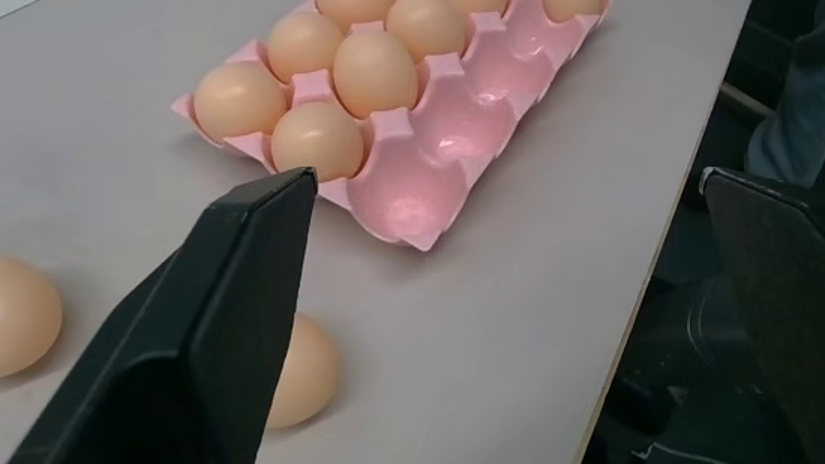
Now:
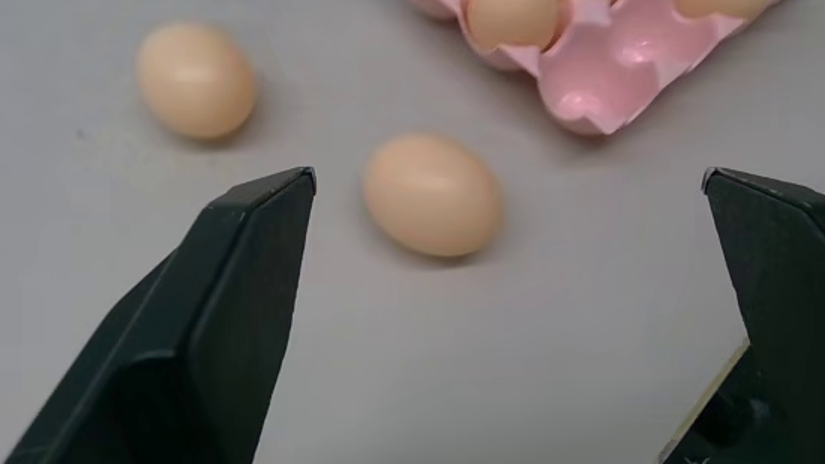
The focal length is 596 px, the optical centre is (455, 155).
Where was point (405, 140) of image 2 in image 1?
hidden
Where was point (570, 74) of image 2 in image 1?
[388, 187]
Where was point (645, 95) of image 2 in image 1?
[458, 196]
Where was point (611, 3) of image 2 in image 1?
[411, 109]
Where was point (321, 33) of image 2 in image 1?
[132, 204]
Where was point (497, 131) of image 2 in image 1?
[328, 264]
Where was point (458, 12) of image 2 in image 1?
[262, 159]
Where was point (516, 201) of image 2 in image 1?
[357, 336]
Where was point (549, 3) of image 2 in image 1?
[348, 130]
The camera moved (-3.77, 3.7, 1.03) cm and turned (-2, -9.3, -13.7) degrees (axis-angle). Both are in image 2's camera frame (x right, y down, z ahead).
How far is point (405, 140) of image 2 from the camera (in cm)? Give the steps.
In image 1: hidden, so can't triangulate
Estimated depth: about 19.1 cm
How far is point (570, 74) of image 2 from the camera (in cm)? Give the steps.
In image 1: (388, 187)
Lens distortion: small
With the camera's turn undone = (388, 187) rotated by (2, 9.3, 13.7) degrees = (481, 161)
Shift in x = 481 - 570 = -89 px
Pixels from centre = 481 - 455 = 26 px
Depth = (focal length * move right - pixels from centre * move ahead) / shift = (596 * (-3.77) - 26 * 1.03) / (-89) = (-2246.92 - 26.78) / (-89) = -2273.7 / (-89) = 25.5 cm
